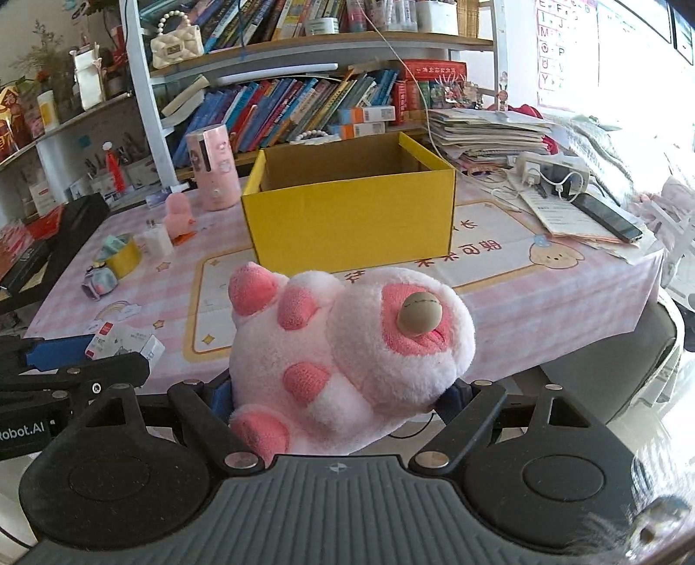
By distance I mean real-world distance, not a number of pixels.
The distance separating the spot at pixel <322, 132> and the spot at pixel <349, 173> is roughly 32.4 cm.
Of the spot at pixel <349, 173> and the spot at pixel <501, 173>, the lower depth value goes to the spot at pixel <349, 173>.
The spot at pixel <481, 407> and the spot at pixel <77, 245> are 83.3 cm apart.
